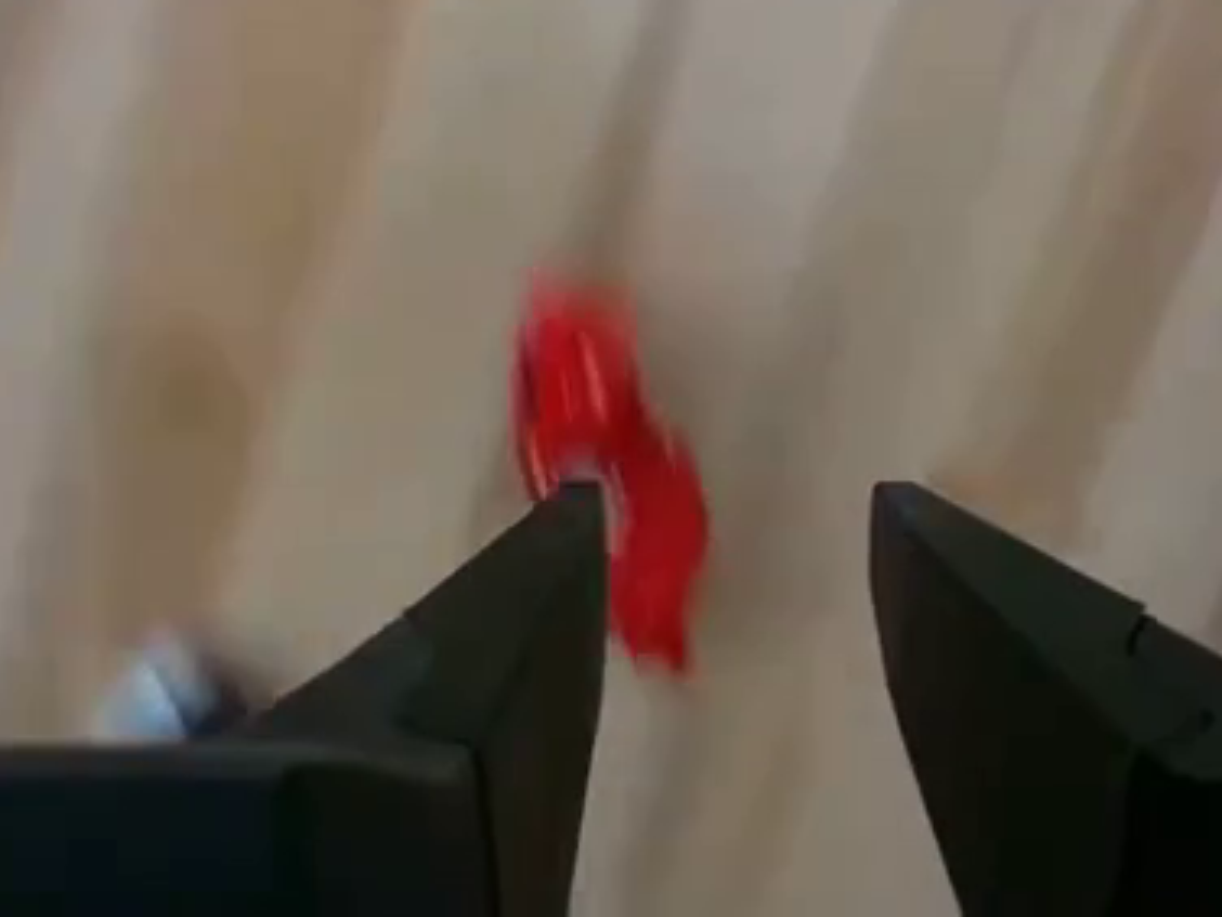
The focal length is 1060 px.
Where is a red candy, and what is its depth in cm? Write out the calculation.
Position in the image: (589, 430)
Endpoints: (529, 302), (688, 644)
Span in pixels = √((688 − 529)² + (644 − 302)²) = 377 px
True span ≈ 7.6 cm
Depth = focal length × true span / span in pixels = 1060 × 7.6 / 377 = 21.4 cm
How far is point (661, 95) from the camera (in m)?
0.208
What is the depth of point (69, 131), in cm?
20.3
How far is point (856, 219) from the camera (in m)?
0.215
